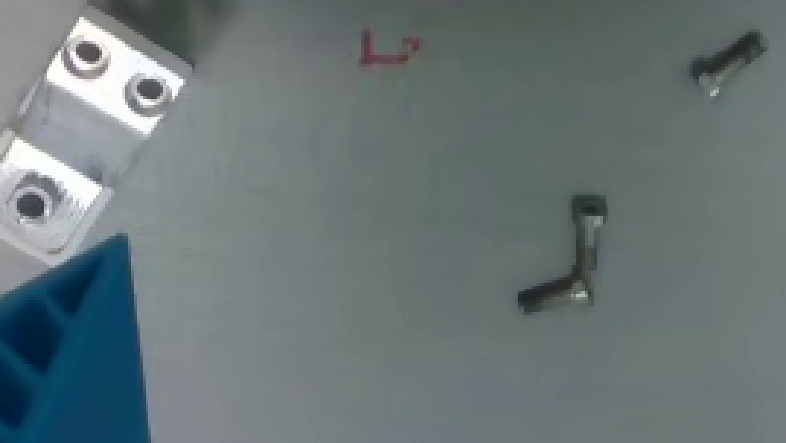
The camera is 31 cm above the table.
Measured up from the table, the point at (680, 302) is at 0 cm.
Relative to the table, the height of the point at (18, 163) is 2 cm.
